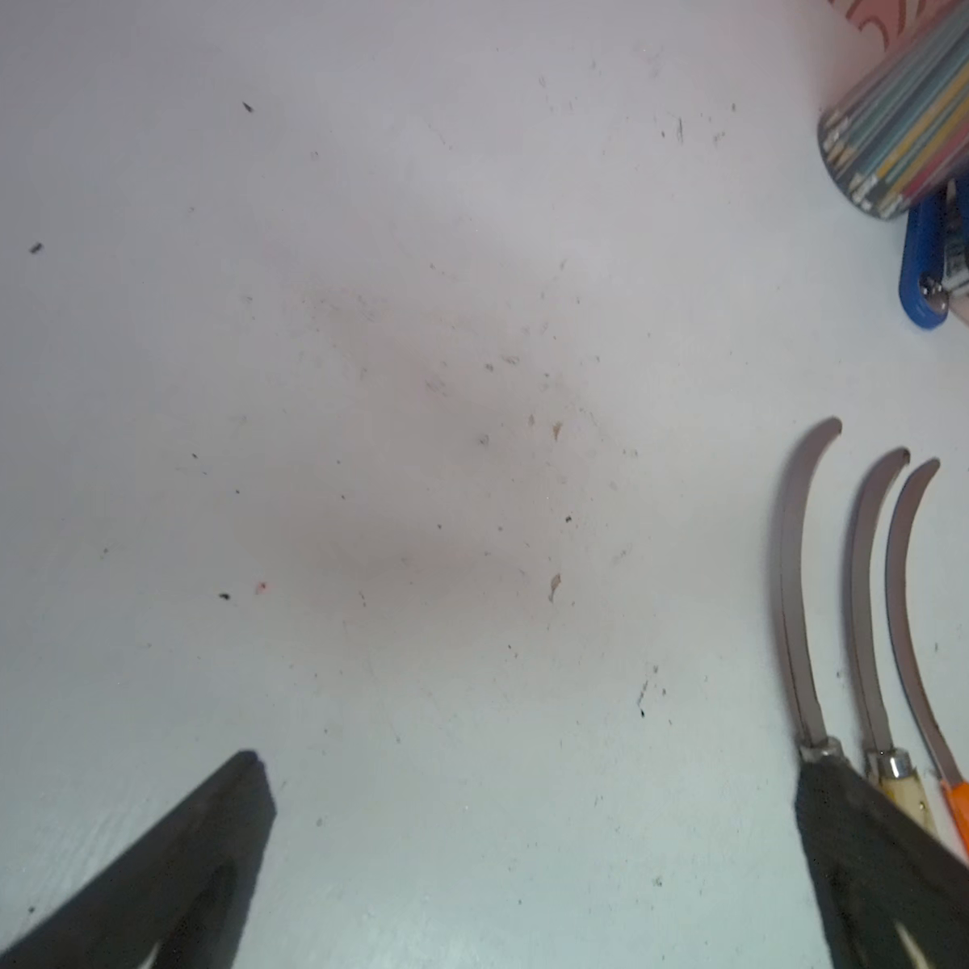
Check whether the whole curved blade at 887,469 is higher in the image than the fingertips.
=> Yes.
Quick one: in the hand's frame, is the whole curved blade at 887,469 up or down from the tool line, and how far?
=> The up/down move of the end effector in its own frame that lines it up with the whole curved blade at 887,469 is 48 millimeters down.
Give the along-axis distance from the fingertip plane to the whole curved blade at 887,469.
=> The axial distance from the jaws to the whole curved blade at 887,469 is 214 millimeters.
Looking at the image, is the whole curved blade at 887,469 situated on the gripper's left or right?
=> In the photo, the whole curved blade at 887,469 is found to the right of the gripper.
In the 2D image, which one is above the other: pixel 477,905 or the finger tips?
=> The finger tips appear above pixel 477,905 in the 2D image.
